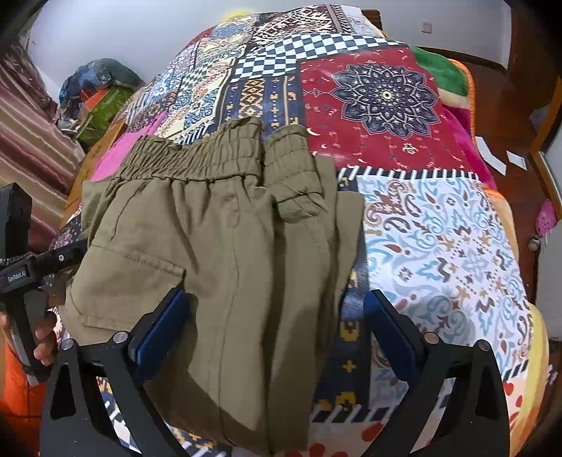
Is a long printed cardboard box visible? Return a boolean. False
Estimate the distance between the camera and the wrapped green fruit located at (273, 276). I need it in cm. I don't see a wrapped green fruit.
Find the olive pants and give the pixel. (218, 253)
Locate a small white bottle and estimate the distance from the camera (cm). No small white bottle in view, so I can't say.
I'd like the distance from the camera to pixel (150, 327). I need it in cm. Its depth is about 7.0 centimetres.
